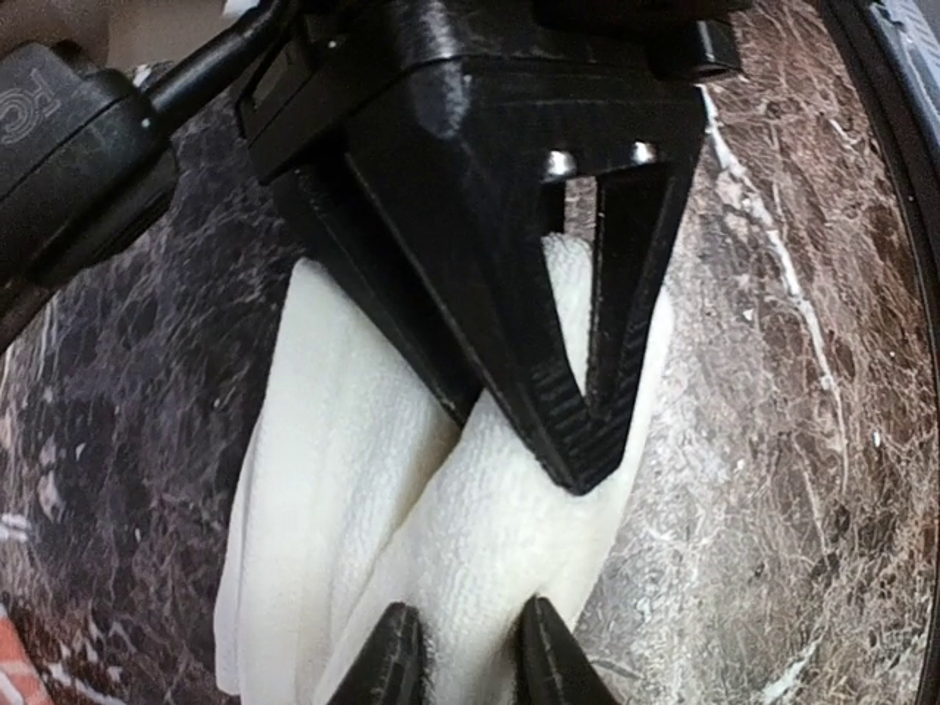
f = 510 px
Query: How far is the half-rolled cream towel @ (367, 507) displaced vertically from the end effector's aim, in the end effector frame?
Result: 11 millimeters up
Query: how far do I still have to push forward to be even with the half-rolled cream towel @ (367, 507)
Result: 23 millimeters
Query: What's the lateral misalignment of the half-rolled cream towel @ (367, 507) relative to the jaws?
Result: 23 millimeters left
